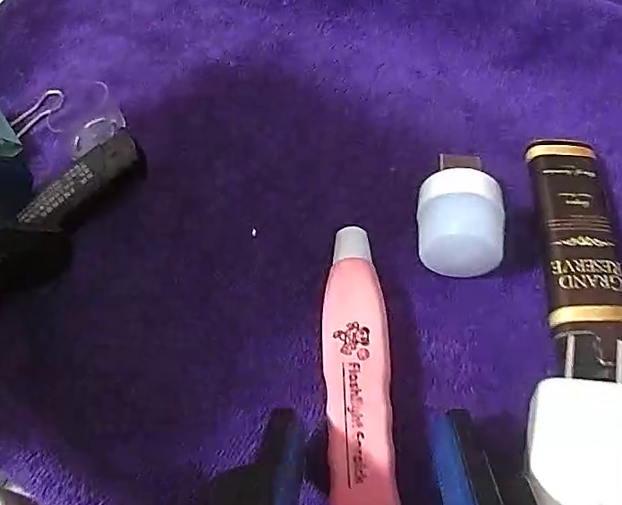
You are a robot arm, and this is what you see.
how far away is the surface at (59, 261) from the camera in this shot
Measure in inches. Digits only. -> 6
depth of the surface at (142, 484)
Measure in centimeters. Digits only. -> 13
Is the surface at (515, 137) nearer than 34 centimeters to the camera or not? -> yes
